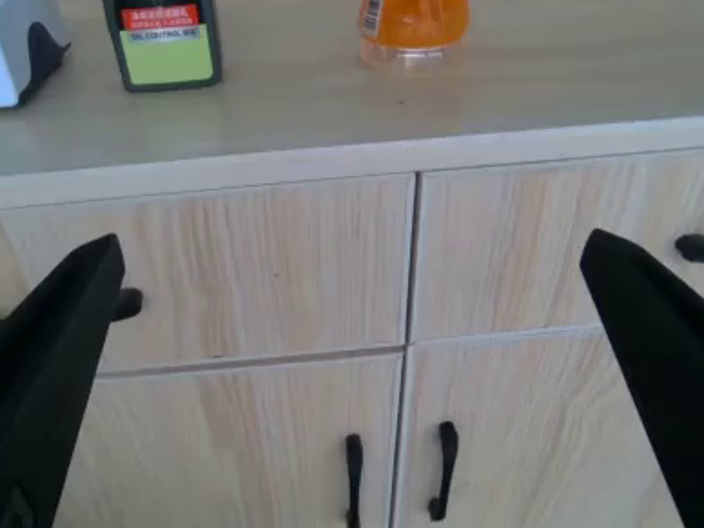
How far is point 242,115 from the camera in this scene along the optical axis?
0.332 metres

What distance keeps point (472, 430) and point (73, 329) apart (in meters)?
0.384

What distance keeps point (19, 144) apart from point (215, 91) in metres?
0.116

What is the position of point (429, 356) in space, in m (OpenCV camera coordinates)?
(0.048, 0.058, 0.376)

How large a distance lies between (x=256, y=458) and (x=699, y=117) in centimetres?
34.8

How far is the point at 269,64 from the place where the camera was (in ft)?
1.284

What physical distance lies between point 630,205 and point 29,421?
314 millimetres

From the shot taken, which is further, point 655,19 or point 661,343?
point 655,19

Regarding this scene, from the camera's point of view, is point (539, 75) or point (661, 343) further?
point (539, 75)

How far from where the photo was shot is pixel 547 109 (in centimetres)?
31.9

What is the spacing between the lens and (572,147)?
0.988 ft

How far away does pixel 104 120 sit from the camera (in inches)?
13.10

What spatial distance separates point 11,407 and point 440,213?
253 millimetres

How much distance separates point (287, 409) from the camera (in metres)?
0.399

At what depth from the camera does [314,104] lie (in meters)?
0.337

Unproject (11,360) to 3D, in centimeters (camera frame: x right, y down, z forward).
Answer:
(-5.0, 1.4, 8.4)

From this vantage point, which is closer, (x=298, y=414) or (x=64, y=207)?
(x=64, y=207)

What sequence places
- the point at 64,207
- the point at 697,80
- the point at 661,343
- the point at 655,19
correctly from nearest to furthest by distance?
the point at 661,343 → the point at 64,207 → the point at 697,80 → the point at 655,19

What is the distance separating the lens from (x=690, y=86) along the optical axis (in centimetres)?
33.9

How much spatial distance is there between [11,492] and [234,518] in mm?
452

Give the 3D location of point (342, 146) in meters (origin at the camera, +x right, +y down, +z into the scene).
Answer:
(-0.005, -0.058, 0.294)

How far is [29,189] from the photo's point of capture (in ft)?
0.921

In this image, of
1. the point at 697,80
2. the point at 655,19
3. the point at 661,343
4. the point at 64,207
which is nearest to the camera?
the point at 661,343
